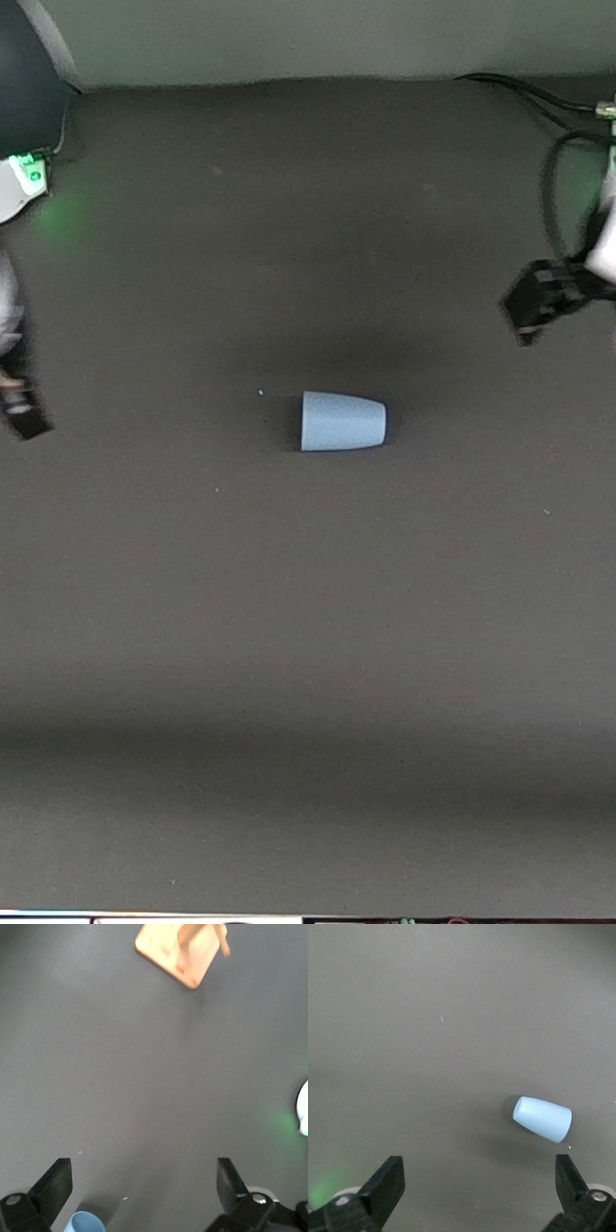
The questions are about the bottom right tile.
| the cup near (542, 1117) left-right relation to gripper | right |
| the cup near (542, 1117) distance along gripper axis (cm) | 35 |
